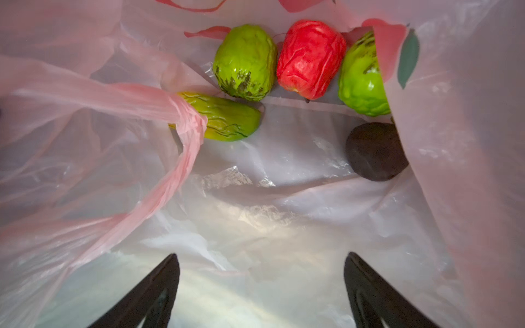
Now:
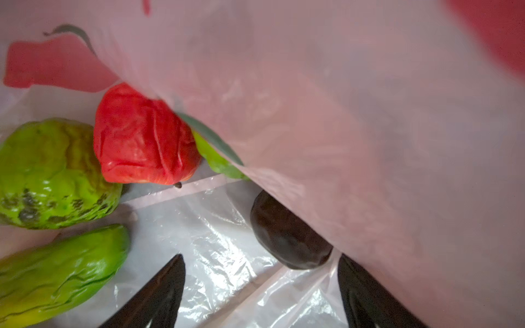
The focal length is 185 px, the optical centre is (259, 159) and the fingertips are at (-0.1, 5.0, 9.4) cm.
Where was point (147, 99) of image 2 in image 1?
[331, 42]
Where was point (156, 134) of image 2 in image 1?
[325, 65]
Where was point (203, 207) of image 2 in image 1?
[310, 121]
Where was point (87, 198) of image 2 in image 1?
[264, 88]
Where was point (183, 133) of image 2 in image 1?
[334, 70]
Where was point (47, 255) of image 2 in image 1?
[228, 105]
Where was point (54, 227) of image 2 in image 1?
[245, 97]
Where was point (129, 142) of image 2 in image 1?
[308, 64]
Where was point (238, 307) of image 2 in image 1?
[311, 188]
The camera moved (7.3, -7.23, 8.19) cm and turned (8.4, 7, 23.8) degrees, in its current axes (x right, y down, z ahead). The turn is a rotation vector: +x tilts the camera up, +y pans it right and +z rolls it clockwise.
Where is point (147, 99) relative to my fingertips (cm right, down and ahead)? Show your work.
In image 1: (331, 42)
Lens distortion: small
Corrected for the turn = (331, 42) rotated by (-8.4, -7, -23.8) degrees = (260, 66)
Shift in x = 260 - 147 = 113 px
Pixels from centre = 260 - 259 = 1 px
Depth = (focal length · move right - pixels from centre · move ahead) / shift = (185 · 7.3 - 1 · 8.19) / 113 = (1350.5 - 8.19) / 113 = 1342.31 / 113 = 11.9 cm
Right of the camera ≈ -7.2 cm
Down from the camera ≈ -3.6 cm
From the fingertips = (right, down, depth) - fingertips = (-7.2, -3.6, 11.9) - (-0.1, 5.0, 9.4) = (-7.1, -8.6, 2.5) cm
Between the fingers? no
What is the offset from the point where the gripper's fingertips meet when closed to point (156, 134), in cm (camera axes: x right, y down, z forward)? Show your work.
In image 1: (325, 65)
Lens distortion: small
Corrected for the turn = (325, 65) rotated by (-8.4, -7, -23.8) degrees = (264, 86)
Shift in x = 264 - 156 = 108 px
Pixels from centre = 264 - 259 = 5 px
Depth = (focal length · move right - pixels from centre · move ahead) / shift = (185 · 7.3 - 5 · 8.19) / 108 = (1350.5 - 40.95) / 108 = 1309.55 / 108 = 12.1 cm
Right of the camera = (x - centre x) · depth / focal length = (156 - 259) · 12.1 / 185 = -6.7 cm
Down from the camera = (y - centre y) · depth / focal length = (134 - 159) · 12.1 / 185 = -1.6 cm
From the fingertips = (right, down, depth) - fingertips = (-6.7, -1.6, 12.1) - (-0.1, 5.0, 9.4) = (-6.6, -6.6, 2.7) cm
Between the fingers? no
